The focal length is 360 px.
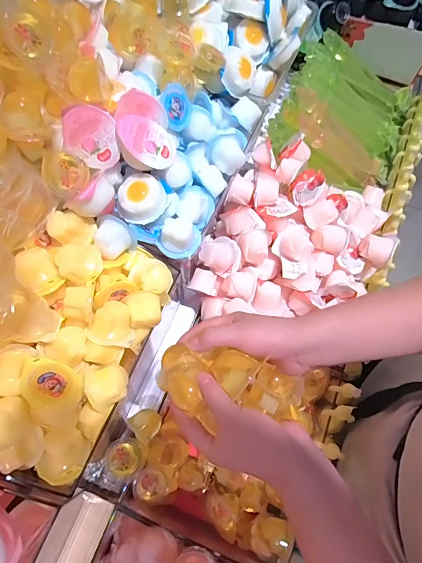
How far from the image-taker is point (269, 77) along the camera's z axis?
0.603m

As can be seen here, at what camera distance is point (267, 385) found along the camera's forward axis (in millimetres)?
417

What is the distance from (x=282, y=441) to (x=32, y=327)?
0.276 metres

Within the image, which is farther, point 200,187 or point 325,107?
point 325,107

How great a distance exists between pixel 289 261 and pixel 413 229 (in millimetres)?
1562

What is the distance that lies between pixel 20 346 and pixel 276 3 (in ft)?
2.037

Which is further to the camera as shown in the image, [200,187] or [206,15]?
[206,15]

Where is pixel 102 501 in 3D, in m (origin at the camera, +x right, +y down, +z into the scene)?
(-0.156, 0.317, 0.523)

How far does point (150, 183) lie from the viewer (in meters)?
0.471

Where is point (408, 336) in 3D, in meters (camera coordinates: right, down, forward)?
(0.190, 0.053, 0.349)

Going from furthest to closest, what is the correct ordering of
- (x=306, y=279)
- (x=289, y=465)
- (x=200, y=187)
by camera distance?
1. (x=306, y=279)
2. (x=200, y=187)
3. (x=289, y=465)

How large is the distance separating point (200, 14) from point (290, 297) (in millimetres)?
475

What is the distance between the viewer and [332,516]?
12.13 inches

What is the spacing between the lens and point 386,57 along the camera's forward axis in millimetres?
743

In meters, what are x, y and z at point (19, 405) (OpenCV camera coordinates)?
(-0.208, 0.135, 0.395)

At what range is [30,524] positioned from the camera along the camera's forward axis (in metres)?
0.373

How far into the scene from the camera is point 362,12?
70.2 centimetres

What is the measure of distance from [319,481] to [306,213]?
391 millimetres

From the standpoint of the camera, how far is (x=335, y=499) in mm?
315

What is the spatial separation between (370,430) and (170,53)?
59.8 cm

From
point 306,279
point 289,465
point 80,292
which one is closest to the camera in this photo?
point 289,465

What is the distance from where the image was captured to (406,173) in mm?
645
